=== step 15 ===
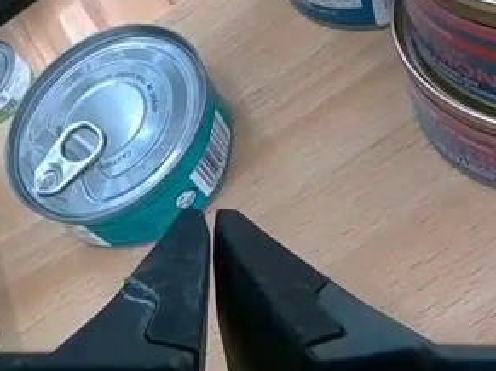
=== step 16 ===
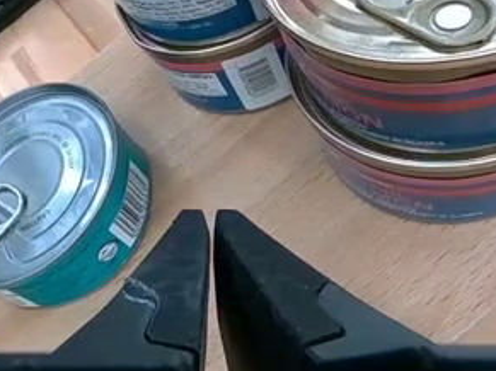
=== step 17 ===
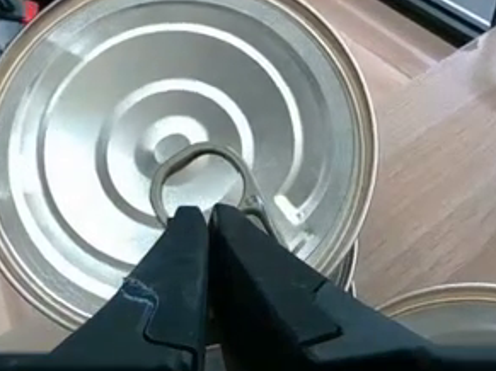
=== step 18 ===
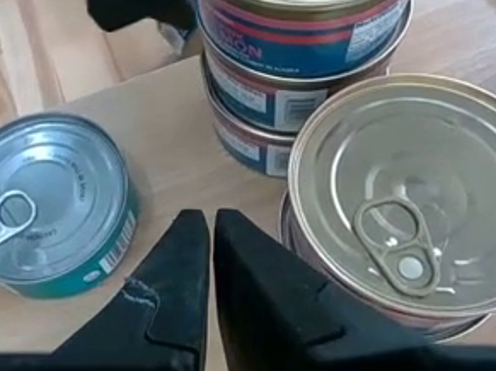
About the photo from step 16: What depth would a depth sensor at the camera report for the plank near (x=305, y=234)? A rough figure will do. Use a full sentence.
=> The z-distance from the camera to the plank near (x=305, y=234) is 8 inches.
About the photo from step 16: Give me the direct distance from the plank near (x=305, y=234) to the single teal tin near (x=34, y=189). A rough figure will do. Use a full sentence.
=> The 3D distance between the plank near (x=305, y=234) and the single teal tin near (x=34, y=189) comes to 4 inches.
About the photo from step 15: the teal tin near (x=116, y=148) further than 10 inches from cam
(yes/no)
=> no
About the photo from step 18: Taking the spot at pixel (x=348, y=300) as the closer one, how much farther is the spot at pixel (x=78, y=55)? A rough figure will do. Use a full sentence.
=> From the viewpoint, the spot at pixel (x=78, y=55) is farther than the spot at pixel (x=348, y=300) by approximately 17 inches.
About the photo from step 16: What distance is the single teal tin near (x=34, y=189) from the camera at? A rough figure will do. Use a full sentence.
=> Looking through the camera, the single teal tin near (x=34, y=189) is about 8 inches away.
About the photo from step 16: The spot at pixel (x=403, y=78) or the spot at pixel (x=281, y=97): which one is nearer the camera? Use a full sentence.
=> Of the spot at pixel (x=403, y=78) and the spot at pixel (x=281, y=97), the camera is closer to the spot at pixel (x=403, y=78).
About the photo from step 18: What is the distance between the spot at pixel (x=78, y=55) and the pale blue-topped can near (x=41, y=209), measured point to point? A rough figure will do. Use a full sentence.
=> The straight-line distance between the spot at pixel (x=78, y=55) and the pale blue-topped can near (x=41, y=209) is 12 inches.
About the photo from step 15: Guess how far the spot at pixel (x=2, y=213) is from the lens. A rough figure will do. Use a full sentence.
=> Relative to the camera, the spot at pixel (x=2, y=213) sits at a depth of 9 inches.
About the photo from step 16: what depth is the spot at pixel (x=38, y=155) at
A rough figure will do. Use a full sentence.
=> Looking through the camera, the spot at pixel (x=38, y=155) is about 8 inches away.
